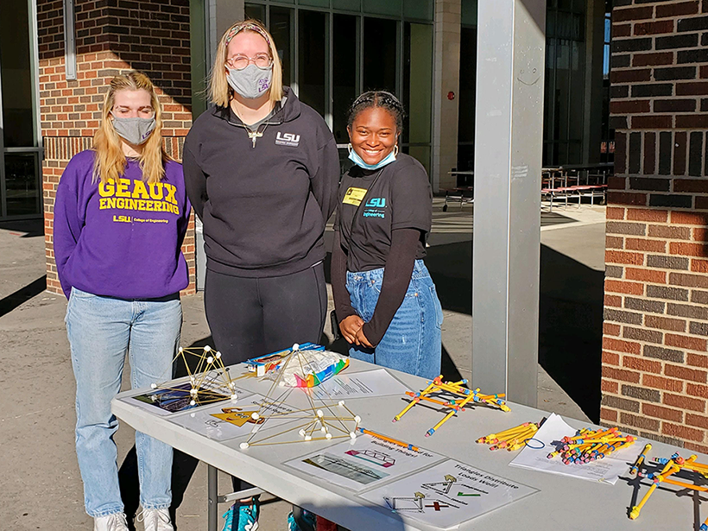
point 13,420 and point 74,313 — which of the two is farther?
point 13,420

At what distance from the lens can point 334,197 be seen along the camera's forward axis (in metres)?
3.69

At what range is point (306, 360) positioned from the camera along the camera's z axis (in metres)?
3.14

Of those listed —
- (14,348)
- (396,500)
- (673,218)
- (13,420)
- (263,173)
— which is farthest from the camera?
(14,348)

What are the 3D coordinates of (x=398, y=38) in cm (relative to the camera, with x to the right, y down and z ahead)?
(110, -564, 2109)

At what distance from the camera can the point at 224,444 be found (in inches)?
97.0

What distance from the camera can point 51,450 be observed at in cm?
502

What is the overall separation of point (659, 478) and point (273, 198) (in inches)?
73.1

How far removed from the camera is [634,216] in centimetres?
459

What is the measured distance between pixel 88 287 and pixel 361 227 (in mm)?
1178

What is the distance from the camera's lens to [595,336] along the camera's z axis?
7703 mm

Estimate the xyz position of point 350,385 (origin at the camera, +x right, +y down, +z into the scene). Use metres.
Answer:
(-0.01, 0.43, 3.04)

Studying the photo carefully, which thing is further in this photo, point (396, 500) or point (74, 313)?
point (74, 313)

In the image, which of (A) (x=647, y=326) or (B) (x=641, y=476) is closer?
(B) (x=641, y=476)

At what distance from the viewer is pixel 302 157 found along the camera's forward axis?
3480 millimetres

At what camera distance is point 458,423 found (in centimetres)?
264

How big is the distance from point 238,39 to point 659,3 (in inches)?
91.7

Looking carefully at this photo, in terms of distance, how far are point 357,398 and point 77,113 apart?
6902 millimetres

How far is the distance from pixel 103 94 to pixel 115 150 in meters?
5.30

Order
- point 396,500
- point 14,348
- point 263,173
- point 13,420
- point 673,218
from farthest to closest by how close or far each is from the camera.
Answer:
1. point 14,348
2. point 13,420
3. point 673,218
4. point 263,173
5. point 396,500

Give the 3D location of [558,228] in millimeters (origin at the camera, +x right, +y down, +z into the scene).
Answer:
(3688, -670, 15344)

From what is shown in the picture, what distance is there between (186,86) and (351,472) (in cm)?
741

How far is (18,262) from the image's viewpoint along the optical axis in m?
11.6
